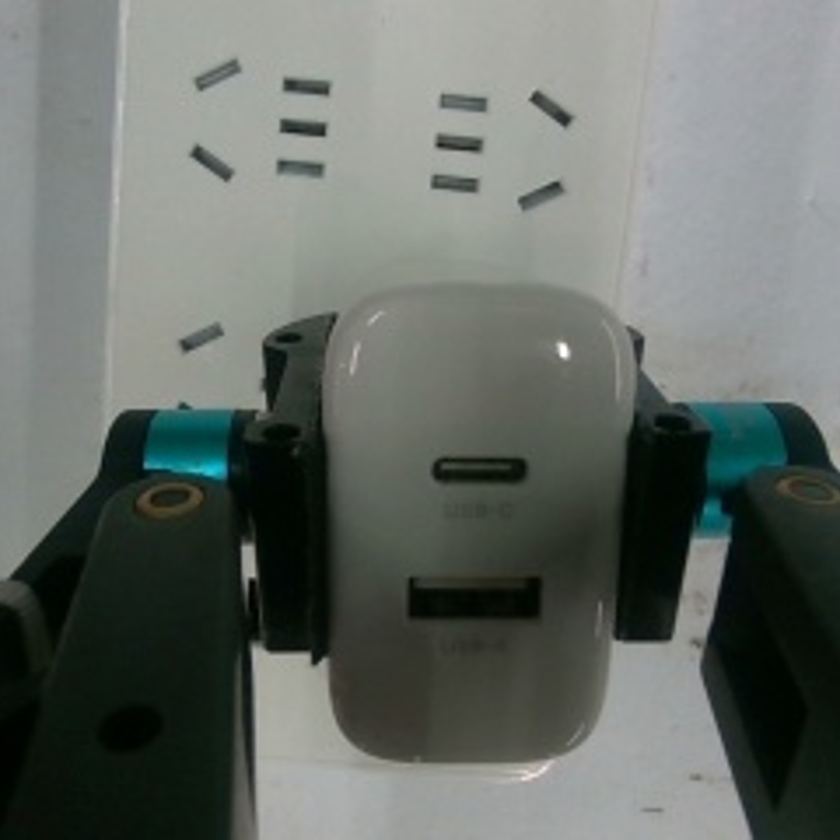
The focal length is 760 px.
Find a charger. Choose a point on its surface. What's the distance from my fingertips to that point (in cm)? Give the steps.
Where the fingertips would meet: pixel (444, 463), depth ≈ 11.2 cm
Charger: pixel (481, 376), depth ≈ 8.5 cm
Ahead = object depth − fingertip depth = 8.5 − 11.2 = -2.7 cm
Right of the fingertips ≈ 0.2 cm
Down from the fingertips ≈ -1.1 cm
Distance = √(ahead² + right² + down²) = √((-2.7)² + 0.2² + (-1.1)²) = 2.9 cm
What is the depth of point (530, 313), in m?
0.08
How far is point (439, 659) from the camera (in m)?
0.09
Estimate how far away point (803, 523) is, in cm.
7.1
